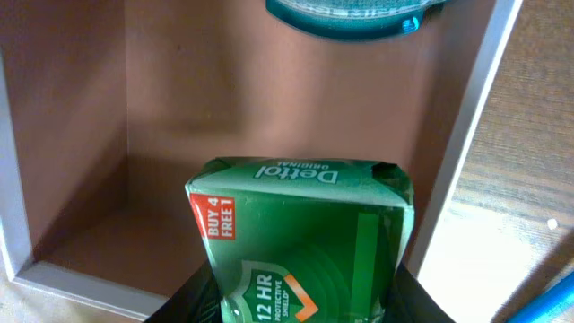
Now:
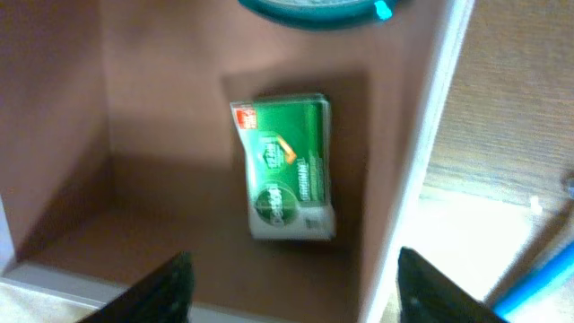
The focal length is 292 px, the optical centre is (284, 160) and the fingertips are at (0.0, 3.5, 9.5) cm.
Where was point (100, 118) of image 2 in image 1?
[118, 120]
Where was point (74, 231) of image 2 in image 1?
[86, 232]
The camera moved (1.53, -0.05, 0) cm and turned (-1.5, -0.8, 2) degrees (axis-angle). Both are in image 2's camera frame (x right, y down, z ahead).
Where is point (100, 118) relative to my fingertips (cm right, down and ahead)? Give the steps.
In image 1: (118, 120)
Lens distortion: small
Corrected for the turn = (118, 120) rotated by (1.5, 0.8, -2) degrees = (121, 118)
Disparity in x = 121 − 100 = 21 px
Pixels from centre = 121 − 284 = -163 px
Depth = (focal length × move right − pixels from centre × move ahead) / disparity = (292 × 1.53 − (-163) × 0) / 21 = (446.76 − 0) / 21 = 446.76 / 21 = 21.3 cm
Right of the camera ≈ -13.6 cm
Down from the camera ≈ -3.1 cm
Offset = (right, down, depth) − fingertips = (-13.6, -3.1, 21.3) − (0.0, 3.5, 9.5) = (-13.6, -6.6, 11.8) cm
Between the fingers? no
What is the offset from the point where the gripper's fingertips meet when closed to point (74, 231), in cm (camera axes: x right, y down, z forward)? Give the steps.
In image 1: (86, 232)
Lens distortion: small
Corrected for the turn = (86, 232) rotated by (1.5, 0.8, -2) degrees = (96, 230)
Disparity in x = 96 − 74 = 22 px
Pixels from centre = 96 − 284 = -188 px
Depth = (focal length × move right − pixels from centre × move ahead) / disparity = (292 × 1.53 − (-188) × 0) / 22 = (446.76 − 0) / 22 = 446.76 / 22 = 20.3 cm
Right of the camera ≈ -14.8 cm
Down from the camera ≈ 5.0 cm
Offset = (right, down, depth) − fingertips = (-14.8, 5.0, 20.3) − (0.0, 3.5, 9.5) = (-14.8, 1.5, 10.8) cm
Between the fingers? no
